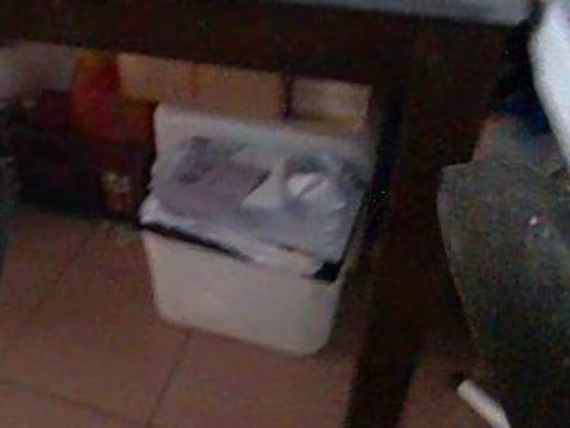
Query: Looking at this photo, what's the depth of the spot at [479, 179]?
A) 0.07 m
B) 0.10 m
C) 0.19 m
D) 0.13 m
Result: B
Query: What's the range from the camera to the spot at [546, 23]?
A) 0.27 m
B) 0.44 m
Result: B
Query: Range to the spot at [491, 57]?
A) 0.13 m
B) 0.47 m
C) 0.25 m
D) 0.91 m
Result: B
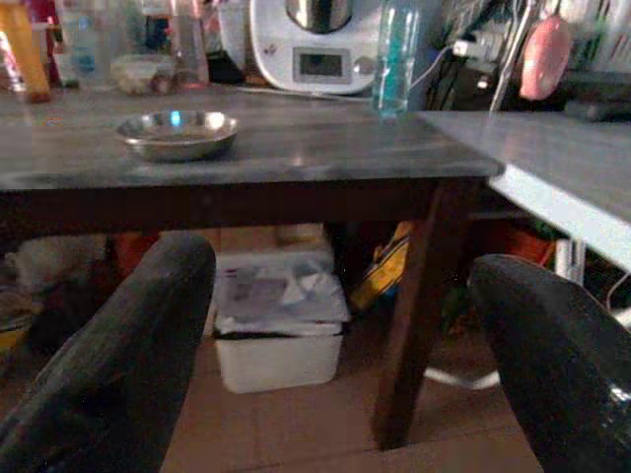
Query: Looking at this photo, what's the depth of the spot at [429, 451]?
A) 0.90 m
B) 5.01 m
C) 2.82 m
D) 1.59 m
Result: A
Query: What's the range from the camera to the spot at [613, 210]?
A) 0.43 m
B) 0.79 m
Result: A
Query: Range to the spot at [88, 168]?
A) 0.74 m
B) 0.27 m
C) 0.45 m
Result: C
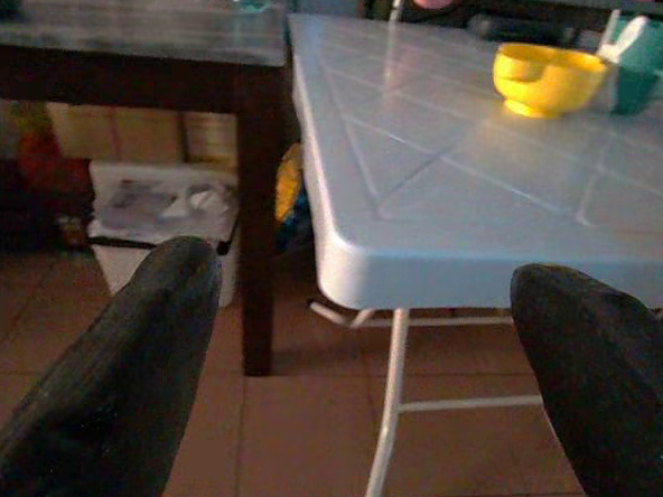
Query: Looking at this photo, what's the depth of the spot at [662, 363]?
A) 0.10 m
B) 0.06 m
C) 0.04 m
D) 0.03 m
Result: B
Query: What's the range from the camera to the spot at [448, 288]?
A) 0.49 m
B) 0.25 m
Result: B
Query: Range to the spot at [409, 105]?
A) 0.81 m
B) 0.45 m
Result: B
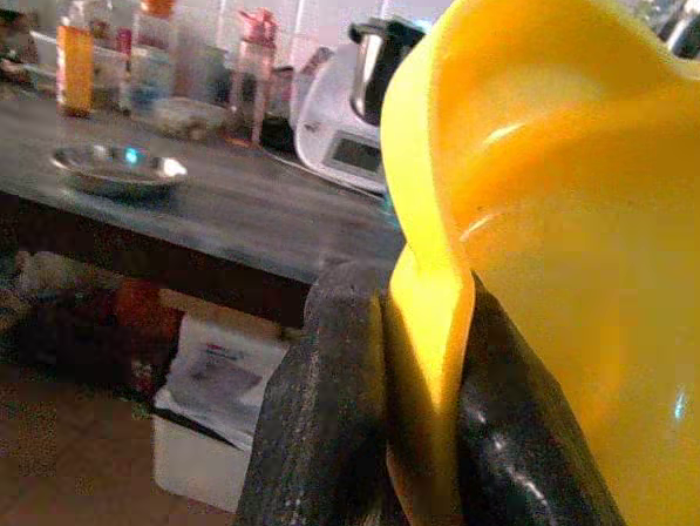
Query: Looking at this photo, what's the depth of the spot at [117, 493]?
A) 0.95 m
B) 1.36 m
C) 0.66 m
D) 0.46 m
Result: A
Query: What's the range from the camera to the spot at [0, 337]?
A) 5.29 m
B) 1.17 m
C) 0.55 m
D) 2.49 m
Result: B
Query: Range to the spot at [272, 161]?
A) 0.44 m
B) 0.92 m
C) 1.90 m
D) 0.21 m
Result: B
